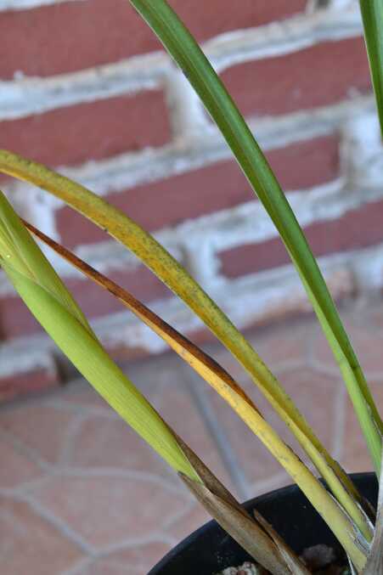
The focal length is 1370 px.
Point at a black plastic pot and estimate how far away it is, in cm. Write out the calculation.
Location: (277, 512)
Opposite edges: (149, 572), (377, 488)
Apparent size = √((377 − 149)² + (572 − 488)²) = 243 px
Real size ≈ 11.1 cm
Distance = focal length × real size ÷ apparent size = 1370 × 11.1 ÷ 243 = 62.6 cm
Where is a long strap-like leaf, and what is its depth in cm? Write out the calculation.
Location: (200, 367)
Opposite edges: (27, 224), (371, 532)
Apparent size = √((371 − 27)² + (532 − 224)²) = 462 px
Real size ≈ 19.2 cm
Distance = focal length × real size ÷ apparent size = 1370 × 19.2 ÷ 462 = 56.9 cm
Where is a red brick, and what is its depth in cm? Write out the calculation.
Location: (207, 189)
Opposite edges: (59, 230), (337, 154)
Apparent size = √((337 − 59)² + (230 − 154)²) = 288 px
Real size ≈ 20.3 cm
Distance = focal length × real size ÷ apparent size = 1370 × 20.3 ÷ 288 = 96.6 cm
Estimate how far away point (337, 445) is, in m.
0.934
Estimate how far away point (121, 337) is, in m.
1.007
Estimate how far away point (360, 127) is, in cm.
97.2
